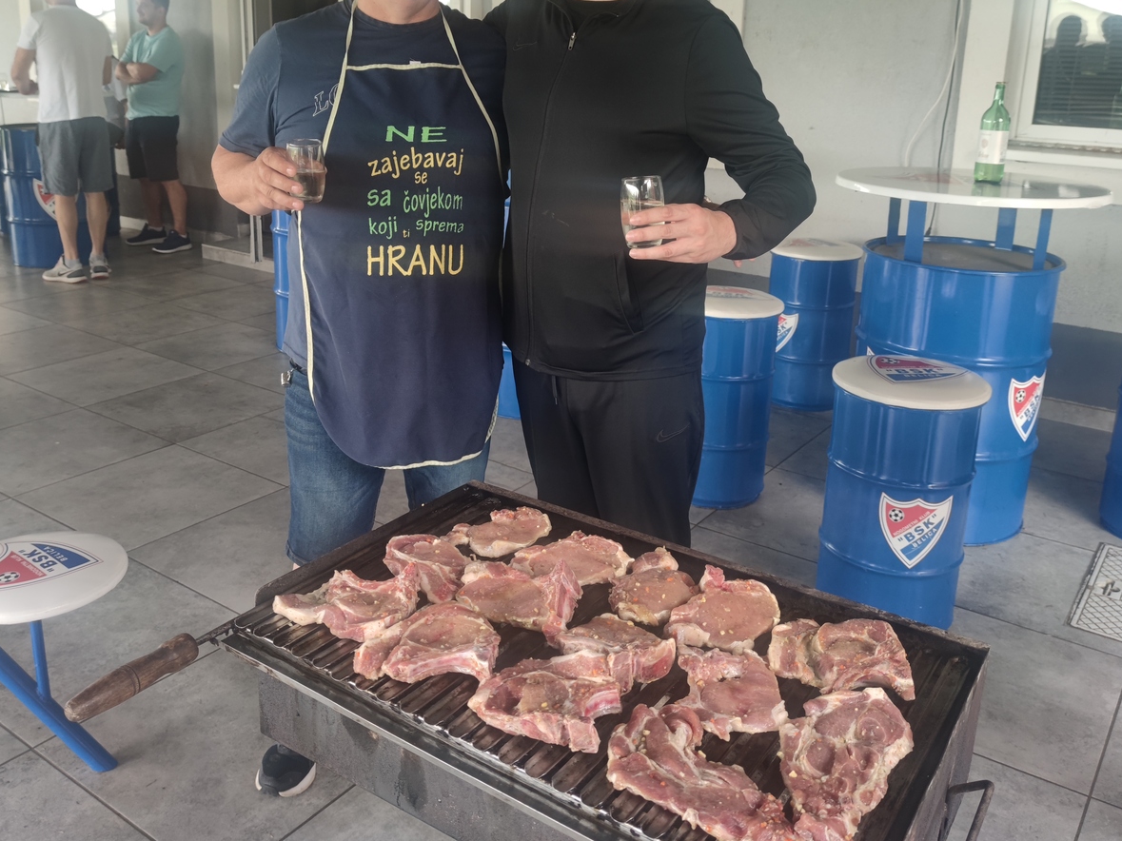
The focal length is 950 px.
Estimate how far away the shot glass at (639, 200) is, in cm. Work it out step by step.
Opposite edges: (640, 176), (645, 248)
Physical span ≈ 10.6 cm
Apparent span = √((645 - 640)² + (248 - 176)²) = 72 px
Depth = focal length × physical span / apparent span = 950 × 10.6 / 72 = 139.9 cm
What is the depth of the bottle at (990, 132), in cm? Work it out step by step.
Opposite edges: (1001, 82), (987, 182)
Physical span ≈ 32.2 cm
Apparent span = √((1001 - 987)² + (182 - 82)²) = 101 px
Depth = focal length × physical span / apparent span = 950 × 32.2 / 101 = 302.9 cm
